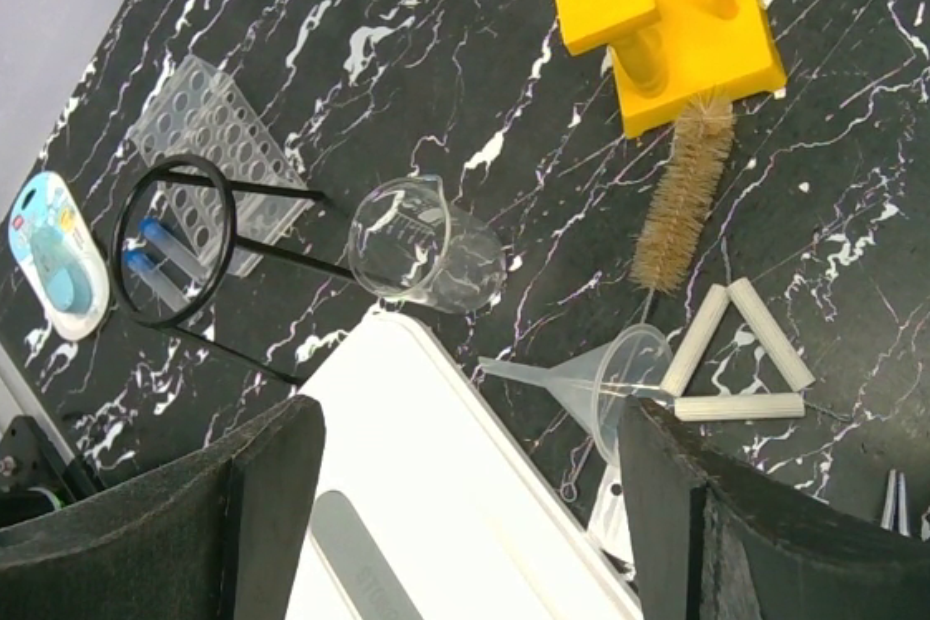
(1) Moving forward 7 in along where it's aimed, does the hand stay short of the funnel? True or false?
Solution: False
